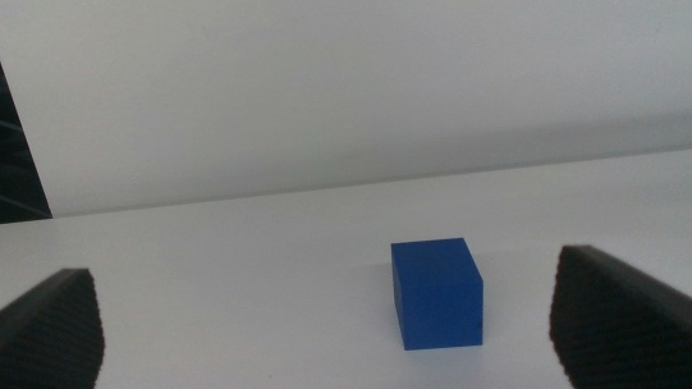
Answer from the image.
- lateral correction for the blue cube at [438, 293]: right
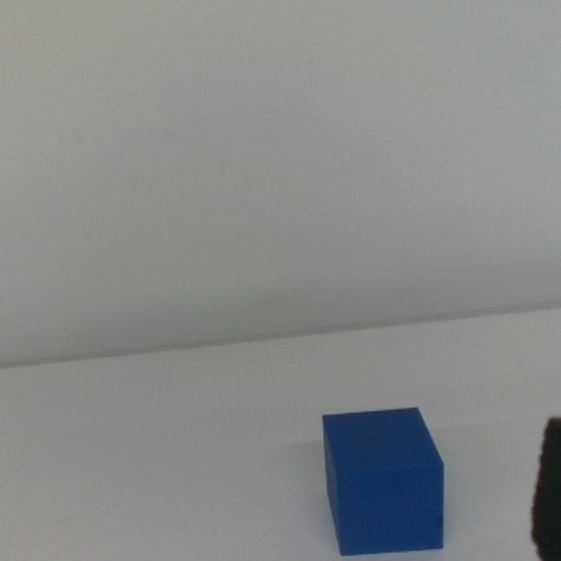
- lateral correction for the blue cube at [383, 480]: right
